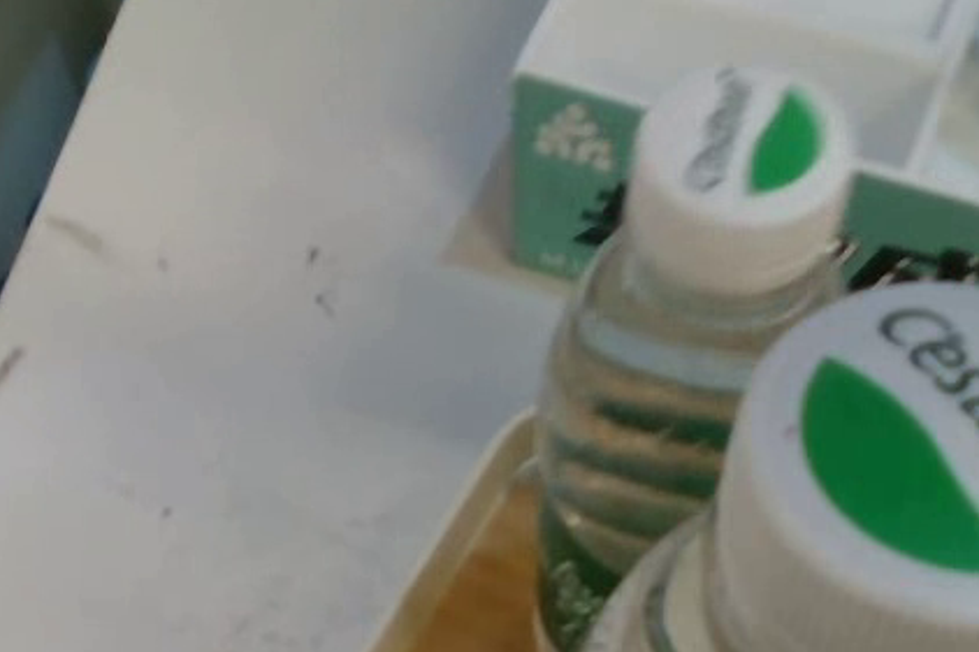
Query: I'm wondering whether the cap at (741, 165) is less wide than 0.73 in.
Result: no
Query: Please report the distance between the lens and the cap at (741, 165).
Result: 205 mm
